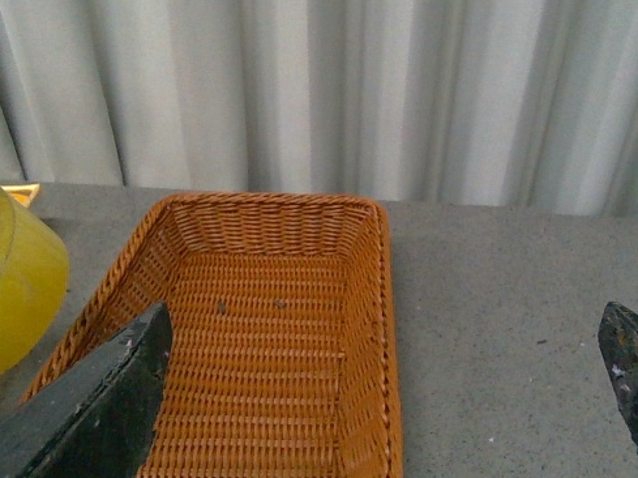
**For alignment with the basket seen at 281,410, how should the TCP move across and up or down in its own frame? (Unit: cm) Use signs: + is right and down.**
[-4.8, 26.8]

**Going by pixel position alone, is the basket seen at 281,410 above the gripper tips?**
no

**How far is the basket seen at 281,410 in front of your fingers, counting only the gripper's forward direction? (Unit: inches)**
7.3

